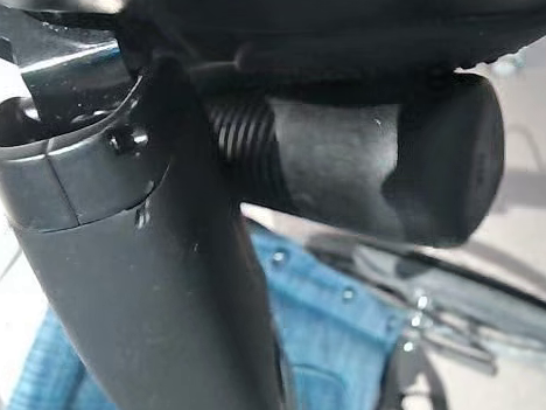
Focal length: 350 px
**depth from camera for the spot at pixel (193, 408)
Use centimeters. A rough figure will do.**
9 cm, roughly.

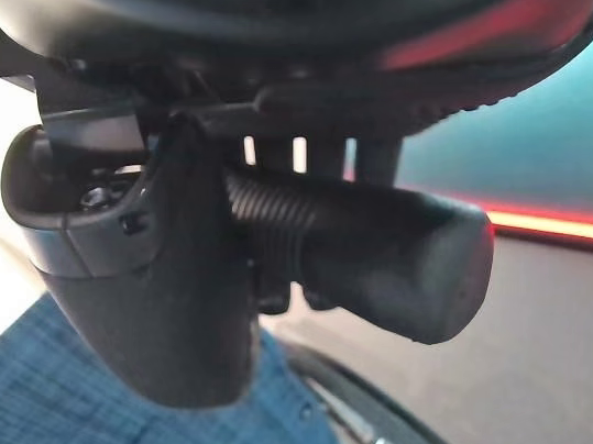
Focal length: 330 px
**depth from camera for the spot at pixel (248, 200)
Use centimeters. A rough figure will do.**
8 cm, roughly.

